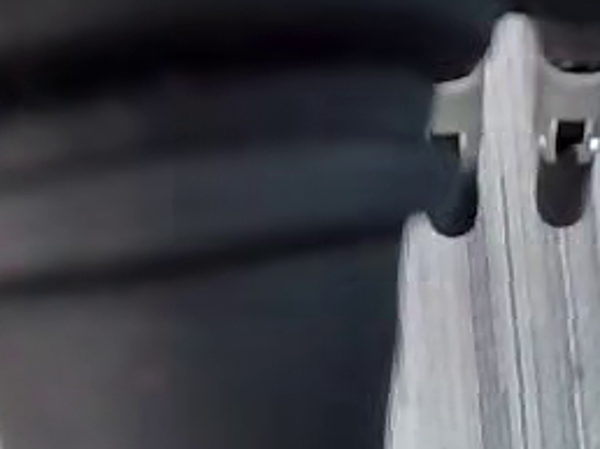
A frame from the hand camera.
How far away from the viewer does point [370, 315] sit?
0.053 m
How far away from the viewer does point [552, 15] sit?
0.069 m
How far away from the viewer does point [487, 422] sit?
0.570 m
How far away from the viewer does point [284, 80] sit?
0.050 m
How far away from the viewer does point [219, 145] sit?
0.048 m
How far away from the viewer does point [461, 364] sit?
0.598 m
